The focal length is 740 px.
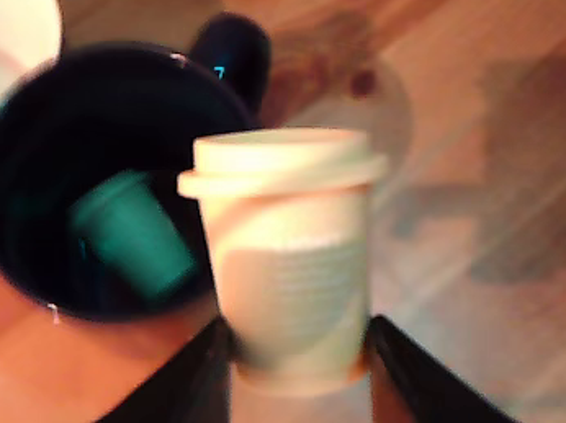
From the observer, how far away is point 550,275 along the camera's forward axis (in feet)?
0.986

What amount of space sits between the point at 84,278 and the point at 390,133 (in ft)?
0.454

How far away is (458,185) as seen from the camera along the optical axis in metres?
0.309

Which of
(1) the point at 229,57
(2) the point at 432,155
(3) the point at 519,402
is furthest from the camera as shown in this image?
(2) the point at 432,155

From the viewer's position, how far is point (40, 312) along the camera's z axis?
11.14 inches

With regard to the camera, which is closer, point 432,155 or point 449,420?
point 449,420

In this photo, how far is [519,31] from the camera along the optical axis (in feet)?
1.093

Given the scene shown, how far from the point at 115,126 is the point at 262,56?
0.186 ft

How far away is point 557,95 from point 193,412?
270mm

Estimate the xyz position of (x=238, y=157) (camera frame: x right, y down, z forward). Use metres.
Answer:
(-0.007, -0.008, 0.112)

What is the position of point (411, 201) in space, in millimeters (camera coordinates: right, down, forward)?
(52, -4, 306)

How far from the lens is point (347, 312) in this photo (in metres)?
0.123

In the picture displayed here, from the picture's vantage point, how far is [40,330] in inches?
11.06

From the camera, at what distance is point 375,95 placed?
0.319m

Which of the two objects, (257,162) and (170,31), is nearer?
(257,162)

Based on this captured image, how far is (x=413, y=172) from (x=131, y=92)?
0.433 feet

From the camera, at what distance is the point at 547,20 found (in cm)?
33.6

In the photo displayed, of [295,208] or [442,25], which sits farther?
[442,25]

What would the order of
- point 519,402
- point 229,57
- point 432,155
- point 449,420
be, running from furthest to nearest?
1. point 432,155
2. point 519,402
3. point 229,57
4. point 449,420

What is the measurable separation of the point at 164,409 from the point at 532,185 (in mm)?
247

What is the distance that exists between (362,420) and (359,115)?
124 millimetres

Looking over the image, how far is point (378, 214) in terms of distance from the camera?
30.4 cm

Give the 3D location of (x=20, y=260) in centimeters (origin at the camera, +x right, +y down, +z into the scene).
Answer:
(-7.7, 1.4, 21.7)
